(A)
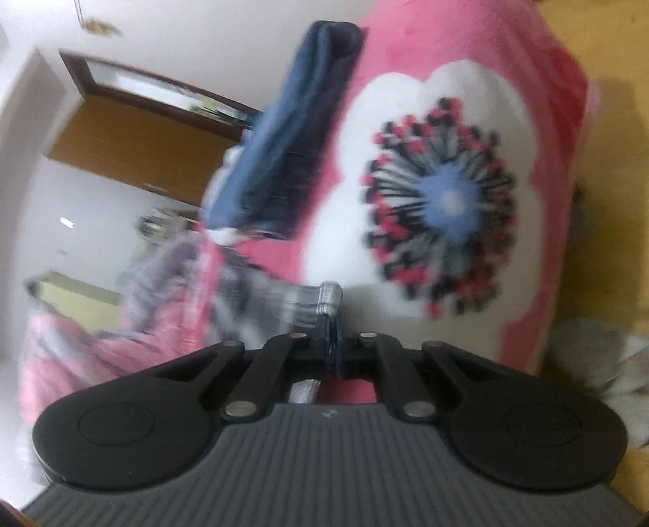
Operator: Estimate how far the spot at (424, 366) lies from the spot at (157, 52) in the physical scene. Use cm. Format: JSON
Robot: {"estimate_cm": 204.7}
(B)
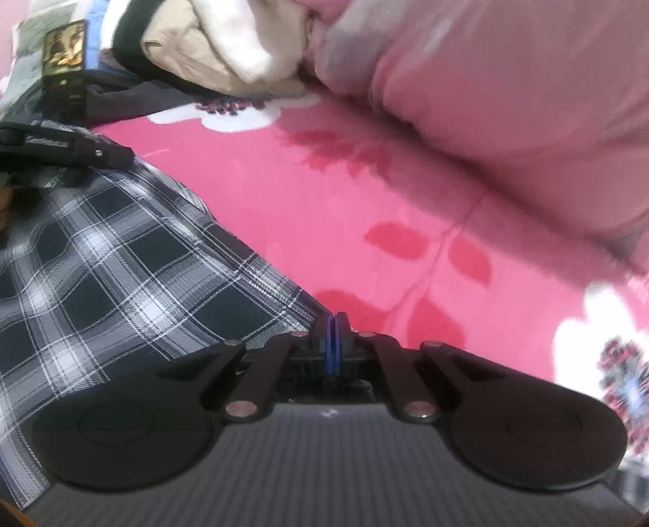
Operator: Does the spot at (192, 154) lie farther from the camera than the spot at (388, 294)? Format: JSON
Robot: {"estimate": true}
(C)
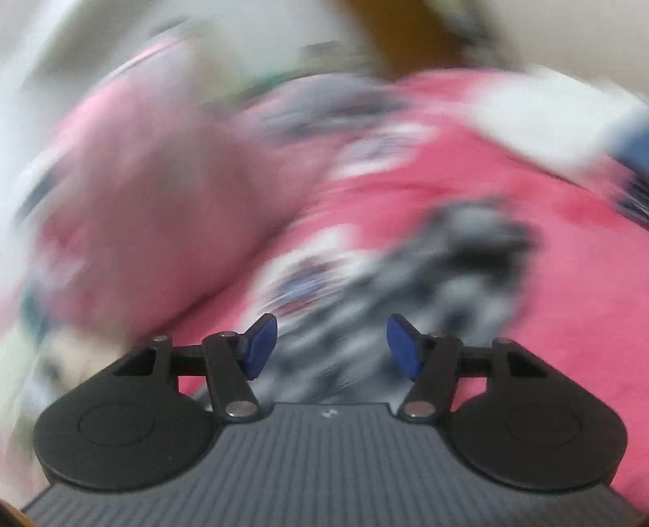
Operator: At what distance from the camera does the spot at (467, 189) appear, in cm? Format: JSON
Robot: {"estimate_cm": 37.7}
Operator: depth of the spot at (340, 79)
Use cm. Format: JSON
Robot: {"estimate_cm": 80.1}
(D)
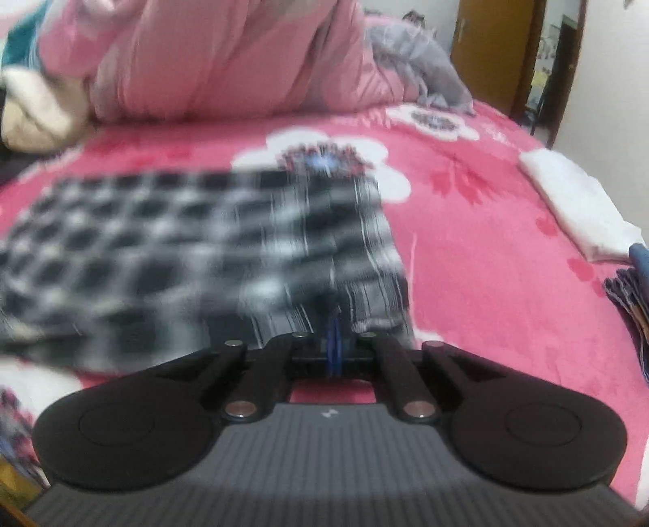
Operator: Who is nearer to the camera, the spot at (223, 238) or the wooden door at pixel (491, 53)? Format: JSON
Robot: {"estimate": "spot at (223, 238)"}
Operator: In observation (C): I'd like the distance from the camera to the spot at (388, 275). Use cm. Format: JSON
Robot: {"estimate_cm": 35.3}
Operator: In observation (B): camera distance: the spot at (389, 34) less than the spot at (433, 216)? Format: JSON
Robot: {"estimate": true}
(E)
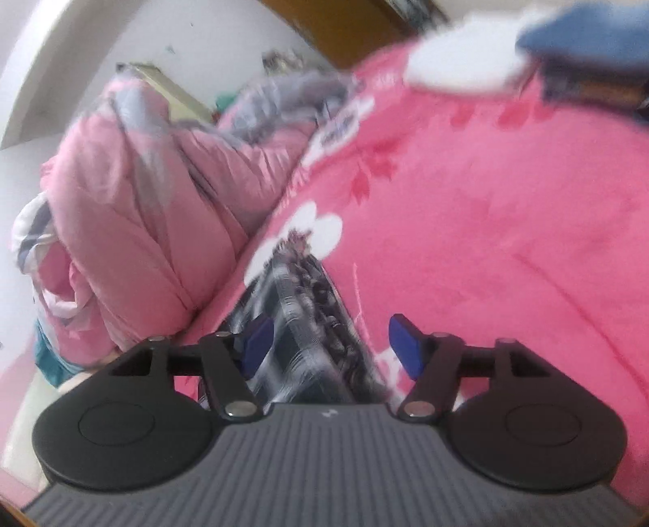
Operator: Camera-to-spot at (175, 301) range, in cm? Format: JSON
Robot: {"estimate_cm": 56.8}
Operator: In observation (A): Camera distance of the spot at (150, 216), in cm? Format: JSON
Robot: {"estimate_cm": 236.5}
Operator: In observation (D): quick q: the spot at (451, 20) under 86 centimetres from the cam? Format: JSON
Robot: {"estimate": false}
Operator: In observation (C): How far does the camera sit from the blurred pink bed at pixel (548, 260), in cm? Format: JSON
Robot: {"estimate_cm": 22.1}
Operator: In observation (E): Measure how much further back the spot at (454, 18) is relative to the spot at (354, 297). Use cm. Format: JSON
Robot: {"estimate_cm": 100.8}
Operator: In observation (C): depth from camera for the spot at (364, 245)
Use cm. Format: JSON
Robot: {"estimate_cm": 44.0}
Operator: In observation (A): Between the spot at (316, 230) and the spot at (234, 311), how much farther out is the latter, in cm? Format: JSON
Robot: {"estimate_cm": 14.2}
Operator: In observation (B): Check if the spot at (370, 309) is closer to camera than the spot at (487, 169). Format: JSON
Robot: {"estimate": true}
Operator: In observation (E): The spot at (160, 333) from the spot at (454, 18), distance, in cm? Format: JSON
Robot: {"estimate_cm": 207.1}
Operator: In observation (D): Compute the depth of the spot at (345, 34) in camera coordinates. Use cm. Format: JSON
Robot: {"estimate_cm": 44.1}
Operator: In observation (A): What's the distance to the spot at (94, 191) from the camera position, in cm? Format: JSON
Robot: {"estimate_cm": 208.9}
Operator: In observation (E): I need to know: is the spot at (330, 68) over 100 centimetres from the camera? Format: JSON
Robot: {"estimate": true}
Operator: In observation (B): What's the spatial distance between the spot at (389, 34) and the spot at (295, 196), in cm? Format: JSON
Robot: {"estimate_cm": 15.8}
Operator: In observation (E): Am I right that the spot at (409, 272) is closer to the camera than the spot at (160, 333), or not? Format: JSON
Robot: {"estimate": true}
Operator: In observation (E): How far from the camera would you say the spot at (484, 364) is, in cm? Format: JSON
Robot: {"estimate_cm": 7.6}
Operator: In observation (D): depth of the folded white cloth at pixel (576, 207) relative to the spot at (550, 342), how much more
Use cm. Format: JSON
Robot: {"estimate_cm": 16.3}
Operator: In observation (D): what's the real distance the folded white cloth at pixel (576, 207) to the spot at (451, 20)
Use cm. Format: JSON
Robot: {"estimate_cm": 237.4}
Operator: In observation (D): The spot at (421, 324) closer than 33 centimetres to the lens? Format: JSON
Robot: {"estimate": true}
